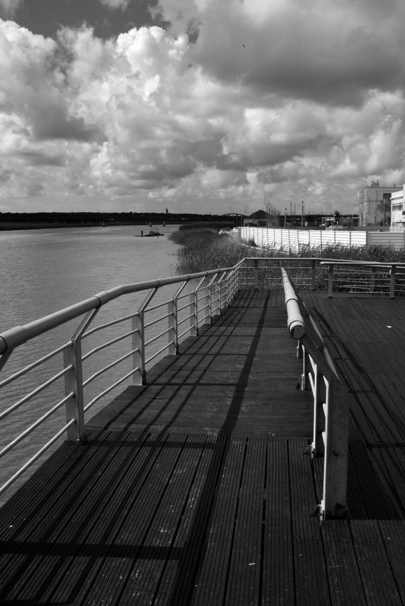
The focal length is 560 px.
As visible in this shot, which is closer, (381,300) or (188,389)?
(188,389)

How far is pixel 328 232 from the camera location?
110ft

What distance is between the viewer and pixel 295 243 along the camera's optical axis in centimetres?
3564

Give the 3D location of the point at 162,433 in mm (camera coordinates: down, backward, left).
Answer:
(1004, -4375, 310)

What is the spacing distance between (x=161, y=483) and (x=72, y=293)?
85.4ft

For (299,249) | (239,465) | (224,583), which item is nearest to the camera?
(224,583)

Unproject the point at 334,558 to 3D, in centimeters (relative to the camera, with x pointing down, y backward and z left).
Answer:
(121, -274, -62)

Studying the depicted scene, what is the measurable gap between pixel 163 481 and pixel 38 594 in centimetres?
120

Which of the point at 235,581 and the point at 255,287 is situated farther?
the point at 255,287

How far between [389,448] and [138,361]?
2.74 m

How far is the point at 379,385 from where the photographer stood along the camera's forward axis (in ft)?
19.5

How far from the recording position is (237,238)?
55.8m

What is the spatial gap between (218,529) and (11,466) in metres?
6.58

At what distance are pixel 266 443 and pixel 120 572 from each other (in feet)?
5.93

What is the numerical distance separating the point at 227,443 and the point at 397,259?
2322 centimetres

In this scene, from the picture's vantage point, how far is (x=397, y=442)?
4297mm

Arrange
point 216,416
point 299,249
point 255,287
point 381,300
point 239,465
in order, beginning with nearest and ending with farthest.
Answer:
point 239,465 < point 216,416 < point 381,300 < point 255,287 < point 299,249

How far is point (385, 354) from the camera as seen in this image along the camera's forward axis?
293 inches

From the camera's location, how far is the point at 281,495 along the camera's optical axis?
3.38m

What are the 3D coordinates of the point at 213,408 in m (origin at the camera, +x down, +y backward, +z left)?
(0.95, -5.09, -0.10)

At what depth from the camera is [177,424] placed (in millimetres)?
4631

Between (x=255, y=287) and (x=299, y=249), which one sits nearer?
(x=255, y=287)

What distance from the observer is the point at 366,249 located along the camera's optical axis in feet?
87.8
